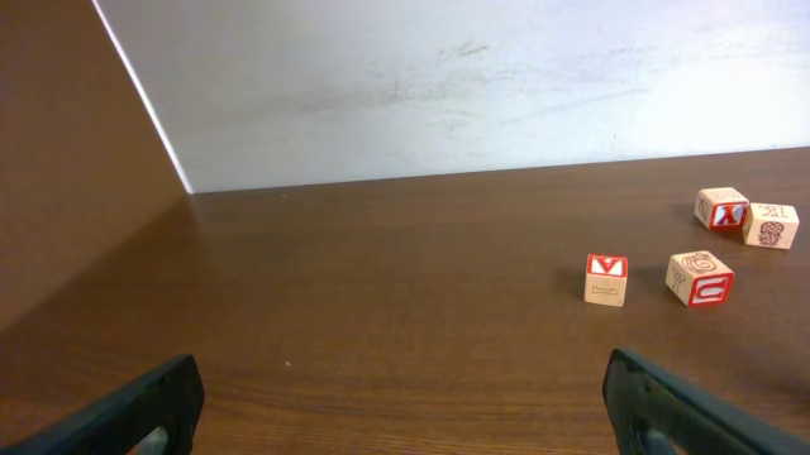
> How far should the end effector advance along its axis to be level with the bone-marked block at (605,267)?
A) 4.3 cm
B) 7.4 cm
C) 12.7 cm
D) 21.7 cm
D
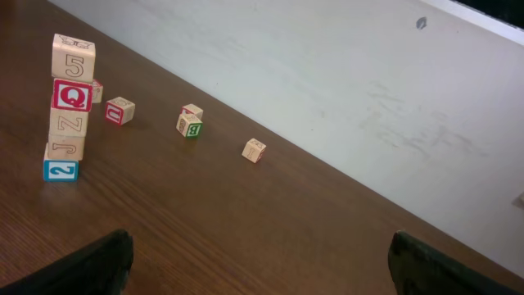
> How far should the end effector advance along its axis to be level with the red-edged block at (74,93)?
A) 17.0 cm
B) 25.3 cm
A
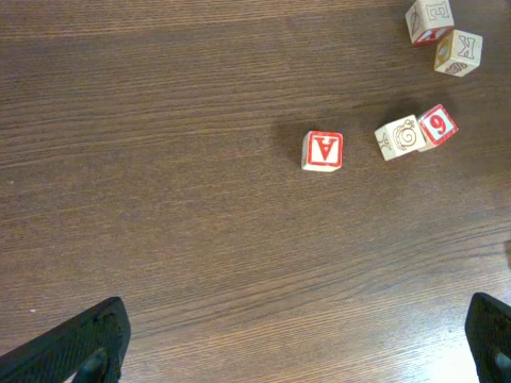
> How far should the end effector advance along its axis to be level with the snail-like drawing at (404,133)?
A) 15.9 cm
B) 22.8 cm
B
